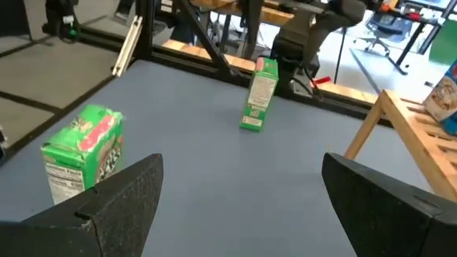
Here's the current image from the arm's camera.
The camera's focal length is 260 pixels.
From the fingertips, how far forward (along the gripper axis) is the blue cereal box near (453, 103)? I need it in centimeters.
18.7 centimeters.

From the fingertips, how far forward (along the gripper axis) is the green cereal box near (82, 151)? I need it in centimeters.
11.0 centimeters.

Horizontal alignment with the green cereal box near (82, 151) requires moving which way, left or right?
Left.

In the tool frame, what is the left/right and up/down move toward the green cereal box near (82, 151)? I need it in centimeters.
Left: 13.5 centimeters; down: 4.8 centimeters.

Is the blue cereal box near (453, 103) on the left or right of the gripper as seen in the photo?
Right.

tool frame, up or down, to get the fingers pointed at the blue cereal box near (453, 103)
Down.

